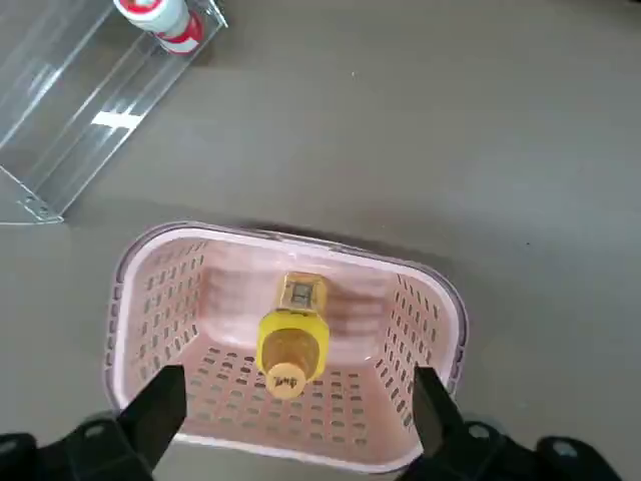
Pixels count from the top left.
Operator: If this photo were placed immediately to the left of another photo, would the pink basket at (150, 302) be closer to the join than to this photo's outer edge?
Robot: no
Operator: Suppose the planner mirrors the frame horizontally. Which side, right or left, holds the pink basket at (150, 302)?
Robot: right
